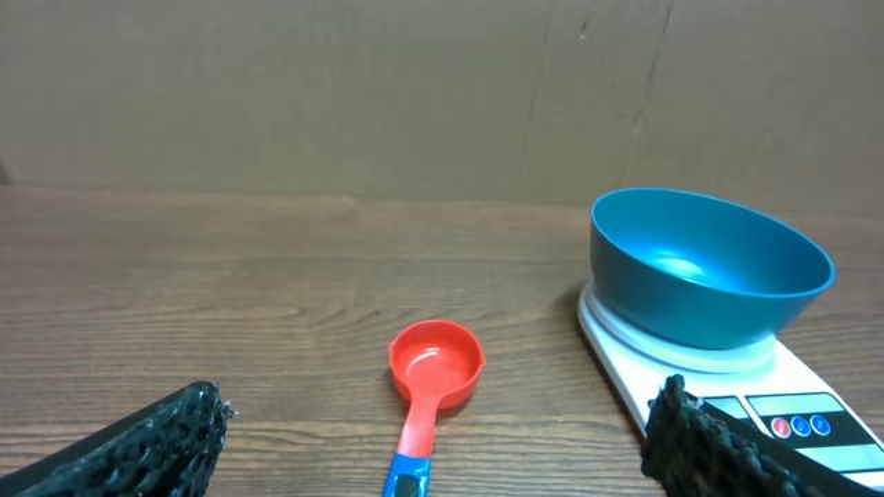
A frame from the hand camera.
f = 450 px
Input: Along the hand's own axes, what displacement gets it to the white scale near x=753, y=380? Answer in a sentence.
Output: Shift 224 mm to the right, 153 mm down and 176 mm forward.
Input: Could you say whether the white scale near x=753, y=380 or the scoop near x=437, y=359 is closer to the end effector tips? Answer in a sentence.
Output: The scoop — that one's closer.
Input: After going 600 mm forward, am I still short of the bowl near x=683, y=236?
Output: No
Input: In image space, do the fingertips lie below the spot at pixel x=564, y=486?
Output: No.
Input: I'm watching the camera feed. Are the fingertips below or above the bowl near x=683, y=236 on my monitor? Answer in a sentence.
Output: In the picture, the fingertips are below the bowl near x=683, y=236.
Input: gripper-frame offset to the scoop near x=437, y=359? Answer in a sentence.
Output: Using the gripper's own axes, the move from the fingertips to the scoop near x=437, y=359 is 5 mm to the left, 152 mm down and 197 mm forward.
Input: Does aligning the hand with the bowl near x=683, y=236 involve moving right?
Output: Yes
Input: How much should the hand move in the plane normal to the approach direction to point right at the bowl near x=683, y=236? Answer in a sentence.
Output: The alignment correction needed for the bowl near x=683, y=236 in gripper coordinates is 222 mm to the right and 99 mm down.
